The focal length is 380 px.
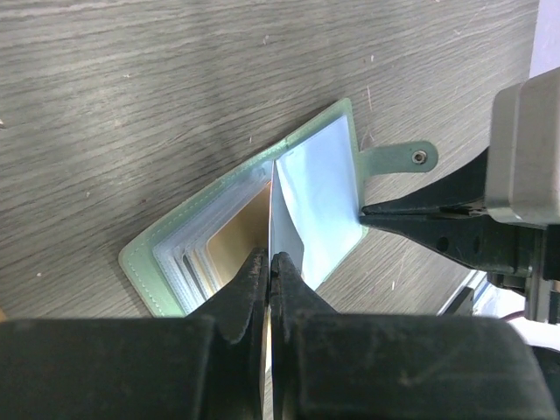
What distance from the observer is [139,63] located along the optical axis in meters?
0.141

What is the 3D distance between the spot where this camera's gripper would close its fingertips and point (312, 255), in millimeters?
82

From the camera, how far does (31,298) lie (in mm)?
130

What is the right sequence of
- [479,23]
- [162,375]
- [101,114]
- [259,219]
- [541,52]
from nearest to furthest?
[162,375] → [101,114] → [259,219] → [479,23] → [541,52]

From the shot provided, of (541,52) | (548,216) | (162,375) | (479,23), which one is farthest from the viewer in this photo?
(541,52)

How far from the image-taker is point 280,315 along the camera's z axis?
0.082 meters

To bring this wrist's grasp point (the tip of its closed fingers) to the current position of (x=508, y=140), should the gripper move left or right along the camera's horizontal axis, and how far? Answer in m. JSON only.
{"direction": "right", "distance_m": 0.070}

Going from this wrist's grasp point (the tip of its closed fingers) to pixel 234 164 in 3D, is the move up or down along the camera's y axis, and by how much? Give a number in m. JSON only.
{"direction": "up", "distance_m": 0.041}

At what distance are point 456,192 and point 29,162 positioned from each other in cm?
17.8

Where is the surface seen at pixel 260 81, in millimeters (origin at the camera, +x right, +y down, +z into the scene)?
(-10, -62, 183)

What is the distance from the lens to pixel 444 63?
0.318 metres

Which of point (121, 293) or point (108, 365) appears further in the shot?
point (121, 293)

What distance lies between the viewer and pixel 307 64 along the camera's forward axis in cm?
20.4

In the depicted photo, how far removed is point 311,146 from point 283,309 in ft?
0.443

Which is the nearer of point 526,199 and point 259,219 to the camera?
point 526,199

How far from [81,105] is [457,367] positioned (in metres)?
0.138

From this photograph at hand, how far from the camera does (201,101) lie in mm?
163

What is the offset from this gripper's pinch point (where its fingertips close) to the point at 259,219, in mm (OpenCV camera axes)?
(-4, -15, 7)

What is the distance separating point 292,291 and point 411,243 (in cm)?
27.5

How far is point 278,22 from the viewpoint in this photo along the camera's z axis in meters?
0.183

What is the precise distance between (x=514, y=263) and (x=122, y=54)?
0.551 feet

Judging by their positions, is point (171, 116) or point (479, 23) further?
point (479, 23)

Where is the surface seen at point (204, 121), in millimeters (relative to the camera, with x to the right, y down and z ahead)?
(-33, -39, 166)

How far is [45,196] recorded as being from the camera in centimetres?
12.7

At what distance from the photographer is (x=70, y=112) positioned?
0.127 m

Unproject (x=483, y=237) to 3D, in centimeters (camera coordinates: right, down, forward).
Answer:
(8.4, 1.1, 15.6)

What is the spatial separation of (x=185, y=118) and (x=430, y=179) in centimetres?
25.7
